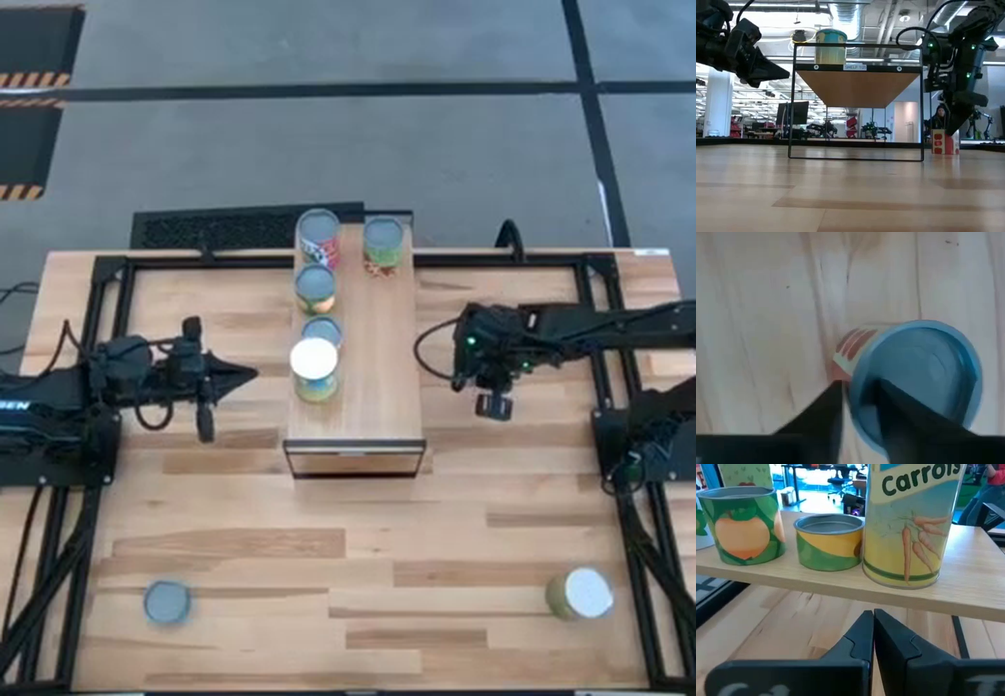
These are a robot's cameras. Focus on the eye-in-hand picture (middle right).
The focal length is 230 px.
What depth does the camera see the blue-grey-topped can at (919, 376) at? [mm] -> roughly 114 millimeters
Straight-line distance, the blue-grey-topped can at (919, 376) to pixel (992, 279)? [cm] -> roughly 9 centimeters
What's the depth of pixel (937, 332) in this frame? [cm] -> roughly 11 centimeters
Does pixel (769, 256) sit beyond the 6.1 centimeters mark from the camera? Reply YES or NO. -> YES
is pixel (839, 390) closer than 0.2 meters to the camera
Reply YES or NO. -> YES
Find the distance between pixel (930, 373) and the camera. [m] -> roughly 0.12 meters
